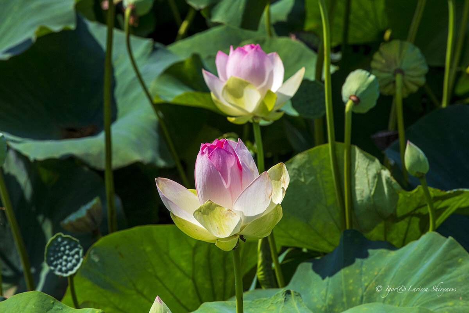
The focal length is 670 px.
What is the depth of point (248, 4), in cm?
146.2
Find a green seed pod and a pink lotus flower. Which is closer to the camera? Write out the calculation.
Green seed pod: at (400, 63), depth ≈ 130.4 cm
Pink lotus flower: at (226, 196), depth ≈ 78.9 cm
Depths: 78.9 < 130.4
Closer: pink lotus flower
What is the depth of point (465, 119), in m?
1.407
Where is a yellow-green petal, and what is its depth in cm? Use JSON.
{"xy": [218, 219], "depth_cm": 77.1}
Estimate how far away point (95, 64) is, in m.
1.799
